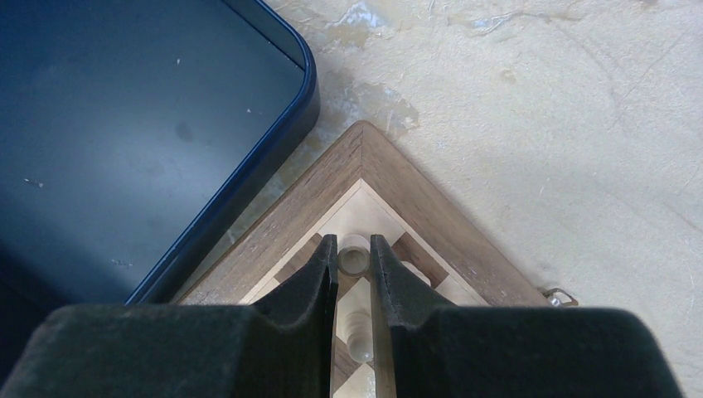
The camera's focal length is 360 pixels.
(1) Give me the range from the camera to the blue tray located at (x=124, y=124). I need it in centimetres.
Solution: Around 18.5 centimeters.
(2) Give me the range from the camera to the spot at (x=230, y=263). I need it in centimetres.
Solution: Around 16.9 centimeters.
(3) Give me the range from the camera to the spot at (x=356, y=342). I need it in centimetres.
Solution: Around 16.8 centimeters.
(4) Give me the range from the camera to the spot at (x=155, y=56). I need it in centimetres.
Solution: Around 18.5 centimeters.
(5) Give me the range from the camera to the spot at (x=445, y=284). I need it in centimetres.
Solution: Around 17.7 centimeters.
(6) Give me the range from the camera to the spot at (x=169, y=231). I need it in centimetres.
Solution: Around 18.8 centimeters.
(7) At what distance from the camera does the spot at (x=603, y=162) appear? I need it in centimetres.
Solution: Around 20.7 centimeters.
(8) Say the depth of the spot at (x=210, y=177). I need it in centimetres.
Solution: Around 18.9 centimeters.
